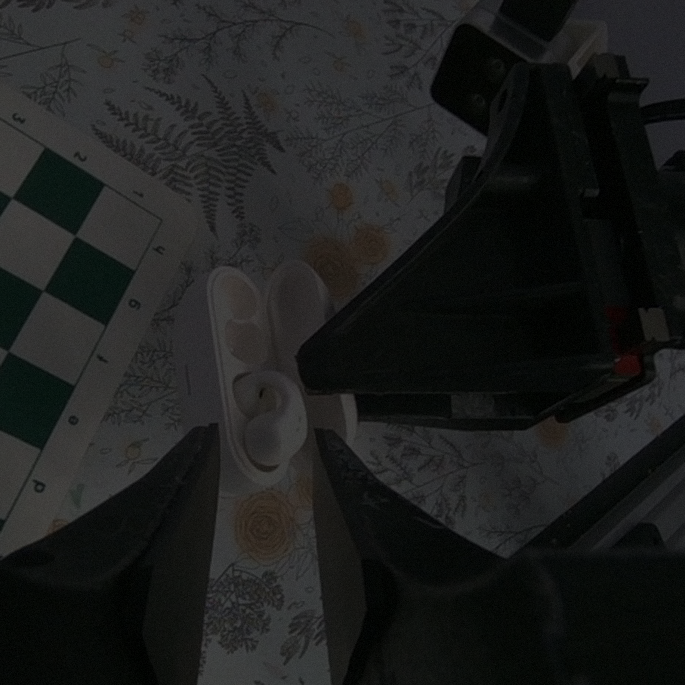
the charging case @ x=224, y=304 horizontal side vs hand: left
